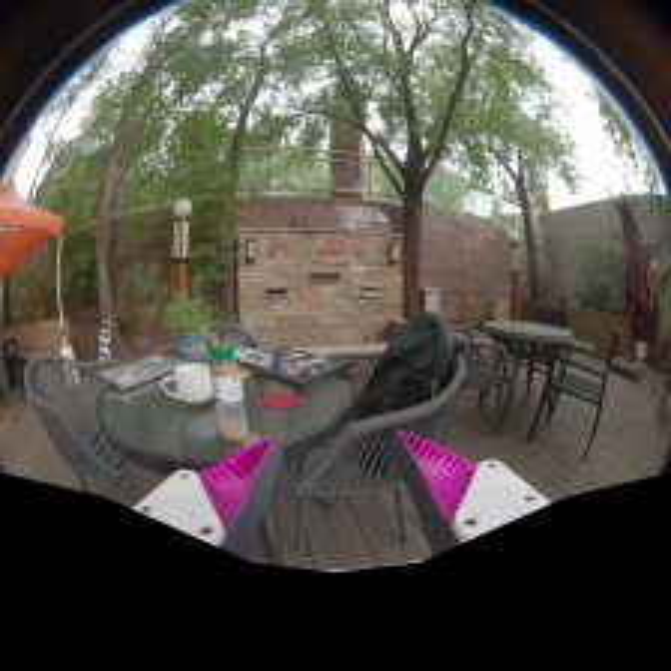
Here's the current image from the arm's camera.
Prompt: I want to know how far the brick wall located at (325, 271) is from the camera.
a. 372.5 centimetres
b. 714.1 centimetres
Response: a.

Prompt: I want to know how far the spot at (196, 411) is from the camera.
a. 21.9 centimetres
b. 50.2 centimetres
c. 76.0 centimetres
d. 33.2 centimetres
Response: b.

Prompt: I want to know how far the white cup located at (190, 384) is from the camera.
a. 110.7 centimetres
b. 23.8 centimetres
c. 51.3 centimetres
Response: c.

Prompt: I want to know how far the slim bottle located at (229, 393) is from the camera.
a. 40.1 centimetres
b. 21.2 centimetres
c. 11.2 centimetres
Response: a.

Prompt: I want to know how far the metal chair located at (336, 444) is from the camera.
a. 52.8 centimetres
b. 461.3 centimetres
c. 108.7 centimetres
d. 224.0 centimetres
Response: a.

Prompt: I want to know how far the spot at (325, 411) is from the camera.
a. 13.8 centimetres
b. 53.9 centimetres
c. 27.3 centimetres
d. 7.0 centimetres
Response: b.

